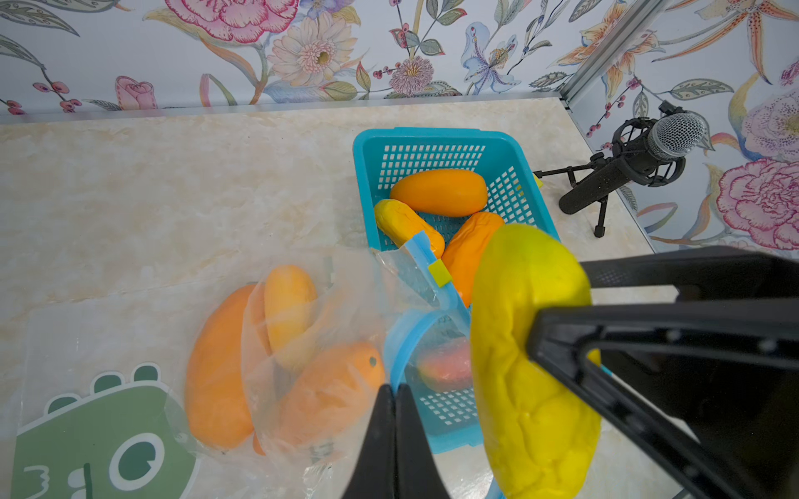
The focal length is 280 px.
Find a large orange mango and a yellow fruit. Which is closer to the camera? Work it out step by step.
Large orange mango: pixel (447, 191), depth: about 40.5 cm
Yellow fruit: pixel (539, 425), depth: about 9.3 cm
Depths: 9.3 < 40.5
Answer: yellow fruit
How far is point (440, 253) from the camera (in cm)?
39.1
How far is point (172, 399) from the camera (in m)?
0.300
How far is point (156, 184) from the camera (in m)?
0.375
